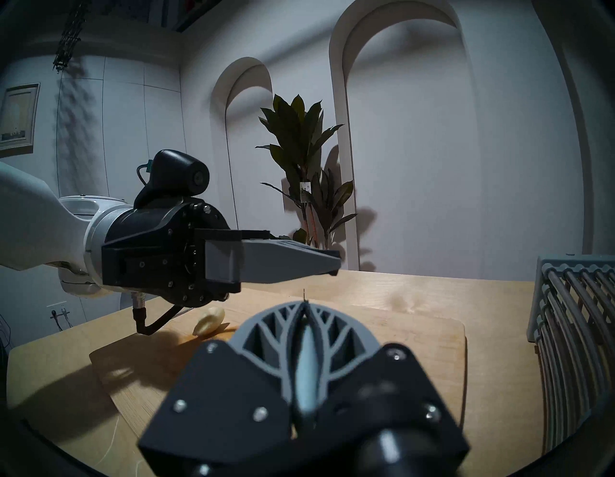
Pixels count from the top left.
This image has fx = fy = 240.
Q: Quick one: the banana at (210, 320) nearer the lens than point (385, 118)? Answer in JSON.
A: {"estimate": true}
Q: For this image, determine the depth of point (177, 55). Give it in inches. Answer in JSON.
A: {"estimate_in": 86}
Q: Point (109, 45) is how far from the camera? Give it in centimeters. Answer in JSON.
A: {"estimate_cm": 156}
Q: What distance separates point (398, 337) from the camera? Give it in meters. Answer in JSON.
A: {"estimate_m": 0.22}
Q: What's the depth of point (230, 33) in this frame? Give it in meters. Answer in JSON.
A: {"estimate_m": 1.79}
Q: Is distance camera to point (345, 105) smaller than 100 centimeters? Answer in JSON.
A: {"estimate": false}
